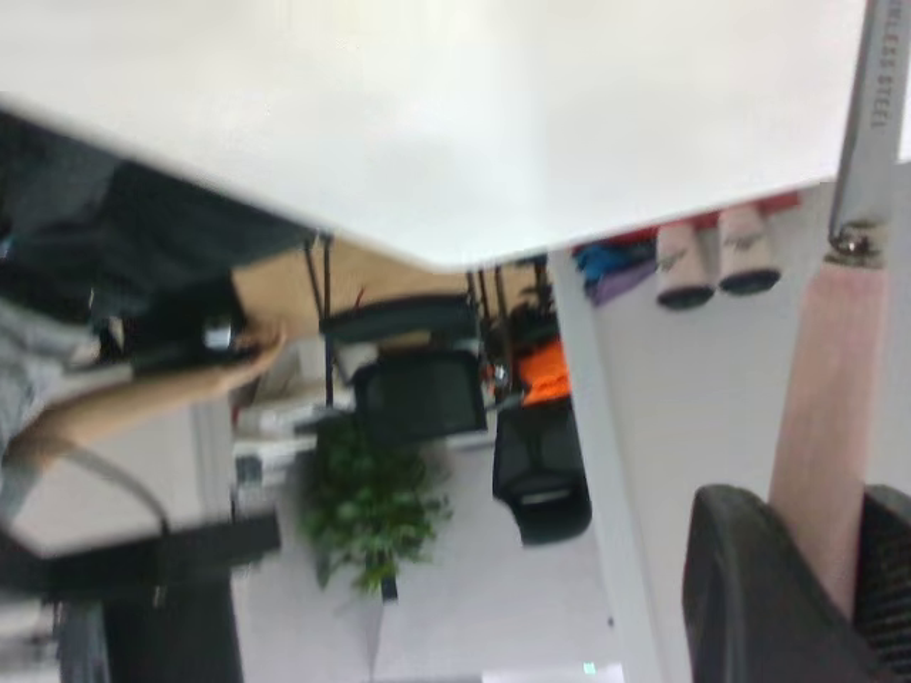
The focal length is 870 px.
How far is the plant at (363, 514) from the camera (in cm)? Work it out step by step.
Real size ≈ 53.9 cm
Edge pixels: (300, 483), (430, 548)
Size in pixels = √((430 - 300)² + (548 - 483)²) = 145 px
Distance from the camera = focal length · real size / size in pixels = 870 · 53.9 / 145 = 323.4 cm
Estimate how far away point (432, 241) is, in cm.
50.4
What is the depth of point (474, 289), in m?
2.31
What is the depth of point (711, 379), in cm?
124.7
